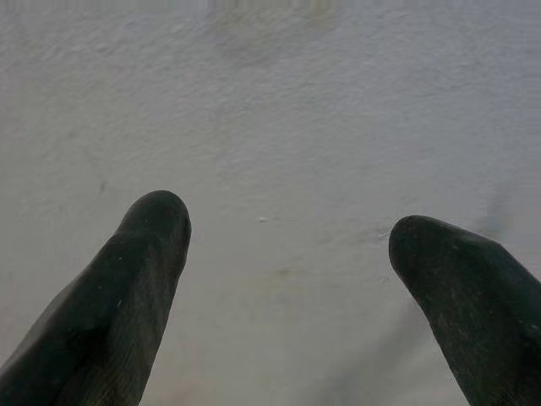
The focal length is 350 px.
In this photo, of the point at (x=39, y=38) and the point at (x=166, y=193), the one closer to the camera is the point at (x=166, y=193).
Between the point at (x=498, y=279) and the point at (x=225, y=196), the one closer to the camera is the point at (x=498, y=279).
The point at (x=310, y=233) sits 238 mm from the camera.
Between the point at (x=218, y=101) and the point at (x=408, y=280), the lens is nearest to the point at (x=408, y=280).
From the point at (x=225, y=196) to the point at (x=408, y=280) it is 139 mm.
The distance separating the point at (x=310, y=233) and the point at (x=498, y=279) is roughly 174 mm.
